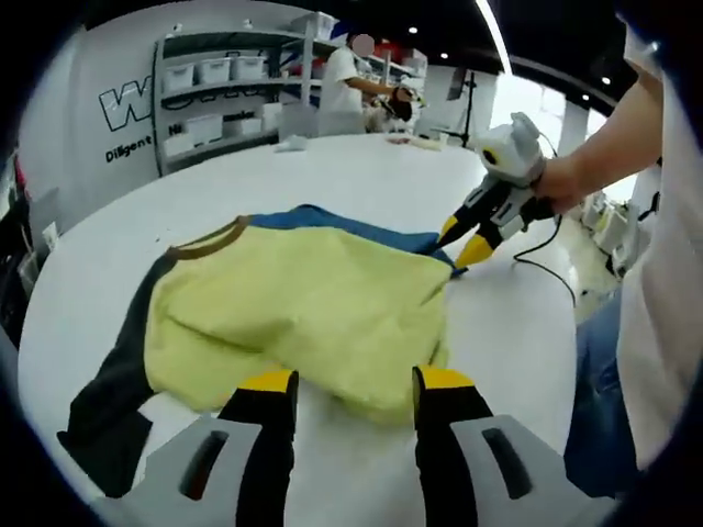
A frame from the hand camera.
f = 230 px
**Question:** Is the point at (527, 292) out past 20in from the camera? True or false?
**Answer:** False.

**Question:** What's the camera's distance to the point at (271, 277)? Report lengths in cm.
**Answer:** 24.6cm.

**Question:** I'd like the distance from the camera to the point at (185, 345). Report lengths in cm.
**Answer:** 16.0cm.

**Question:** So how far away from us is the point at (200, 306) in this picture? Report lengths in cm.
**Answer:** 19.8cm.

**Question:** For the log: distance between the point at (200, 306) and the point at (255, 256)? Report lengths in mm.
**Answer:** 97mm.

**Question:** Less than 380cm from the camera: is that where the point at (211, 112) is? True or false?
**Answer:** True.

